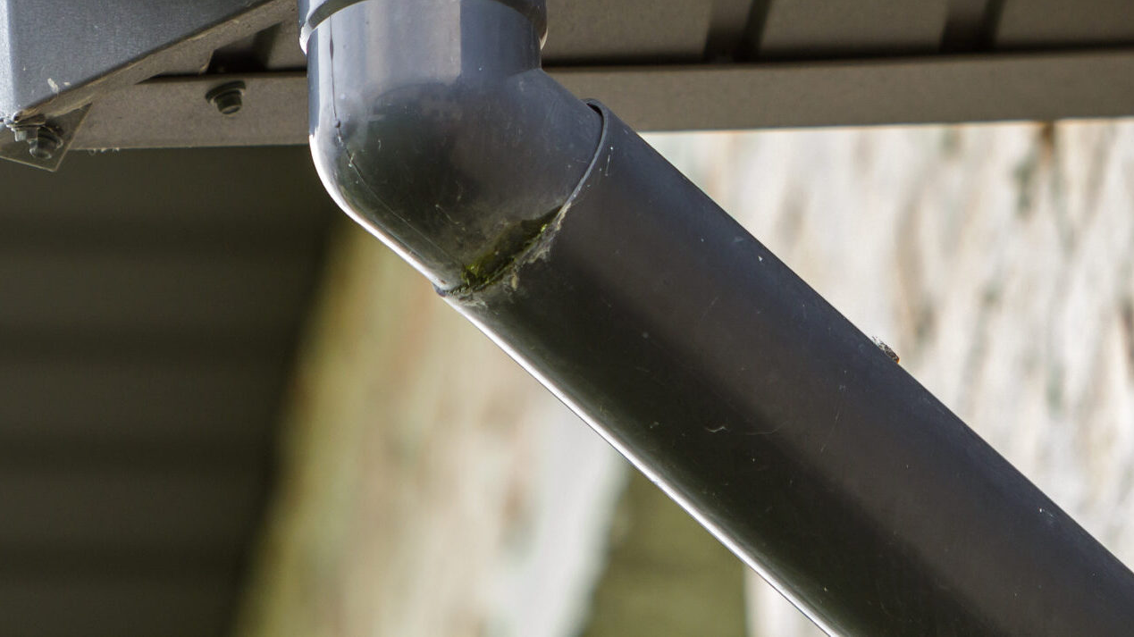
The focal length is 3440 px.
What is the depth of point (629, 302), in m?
1.174
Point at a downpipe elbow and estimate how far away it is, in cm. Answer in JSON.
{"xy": [442, 134], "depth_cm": 115.2}
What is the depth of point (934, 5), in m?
1.612
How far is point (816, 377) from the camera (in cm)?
119.3
